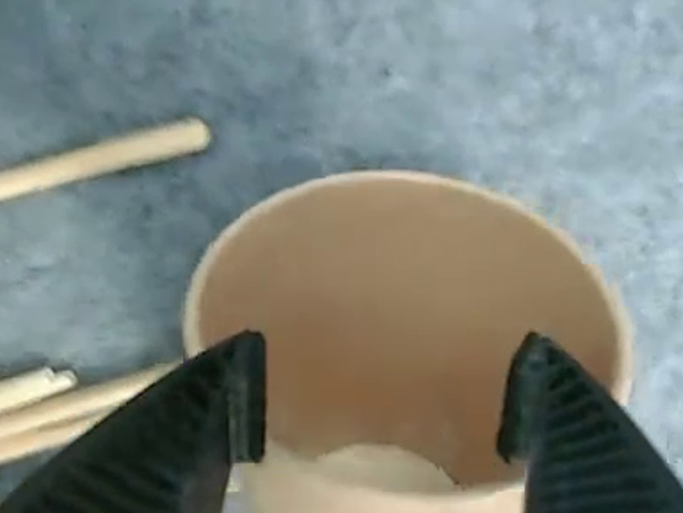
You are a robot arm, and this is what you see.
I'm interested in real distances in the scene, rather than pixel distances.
The direct distance between the spot at (550, 157) and the spot at (676, 264) works out to 4.1 cm.
In camera coordinates, the spot at (329, 155) has a depth of 16.7 cm.
The spot at (550, 157) appears at a camera distance of 16.8 cm.
The range from the camera to the spot at (397, 56) is 15.6 cm.
From where the picture was taken, the spot at (194, 252) is about 18.1 cm away.
The spot at (132, 50) is at a depth of 15.6 cm.
